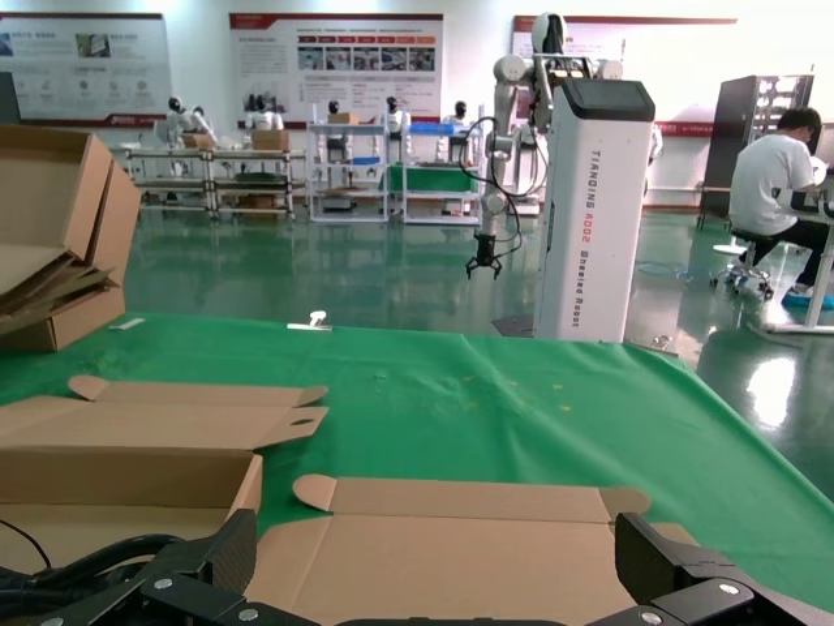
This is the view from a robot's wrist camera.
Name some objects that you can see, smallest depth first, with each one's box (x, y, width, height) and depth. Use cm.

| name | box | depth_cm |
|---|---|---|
| open brown cardboard box | [246, 475, 403, 150] | 38.7 |
| open brown cardboard box | [0, 377, 327, 196] | 42.1 |
| open brown cardboard box | [0, 125, 139, 226] | 67.8 |
| white humanoid robot | [467, 14, 187, 328] | 145.5 |
| stool | [710, 227, 64, 73] | 364.2 |
| black cabinet | [698, 74, 115, 152] | 479.7 |
| white humanoid robot | [386, 97, 27, 66] | 511.9 |
| white humanoid robot | [435, 100, 37, 62] | 515.2 |
| white wall poster | [511, 16, 238, 121] | 523.3 |
| open brown cardboard box | [252, 129, 39, 22] | 532.0 |
| open brown cardboard box | [328, 112, 32, 13] | 537.2 |
| open brown cardboard box | [181, 133, 34, 17] | 546.8 |
| white humanoid robot | [317, 100, 36, 86] | 547.4 |
| white humanoid robot | [245, 95, 39, 38] | 548.1 |
| white humanoid robot | [167, 97, 49, 49] | 557.2 |
| white metal shelf | [306, 104, 84, 119] | 561.8 |
| white wall poster | [229, 13, 214, 114] | 564.8 |
| white wall poster | [0, 13, 171, 114] | 571.7 |

